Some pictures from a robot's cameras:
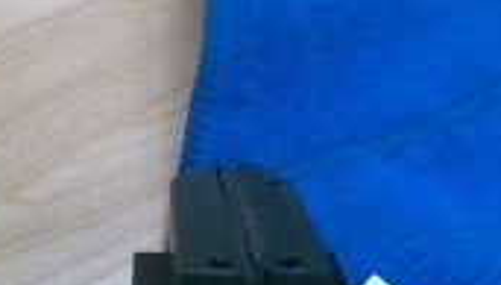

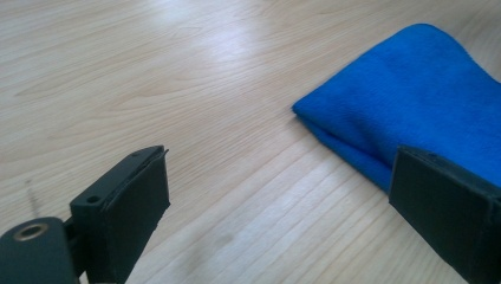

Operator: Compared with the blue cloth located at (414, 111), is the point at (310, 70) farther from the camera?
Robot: Yes
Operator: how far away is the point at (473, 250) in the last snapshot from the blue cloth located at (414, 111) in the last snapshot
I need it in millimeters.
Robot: Roughly 120 mm
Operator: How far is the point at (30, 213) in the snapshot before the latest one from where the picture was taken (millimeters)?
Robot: Roughly 133 mm
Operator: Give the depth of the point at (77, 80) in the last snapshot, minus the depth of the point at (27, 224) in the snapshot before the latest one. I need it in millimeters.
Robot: 67 mm
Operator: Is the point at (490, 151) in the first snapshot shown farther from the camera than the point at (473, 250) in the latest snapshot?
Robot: Yes
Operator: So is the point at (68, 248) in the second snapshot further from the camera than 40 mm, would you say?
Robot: Yes
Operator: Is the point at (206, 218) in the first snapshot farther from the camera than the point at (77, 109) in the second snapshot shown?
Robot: No
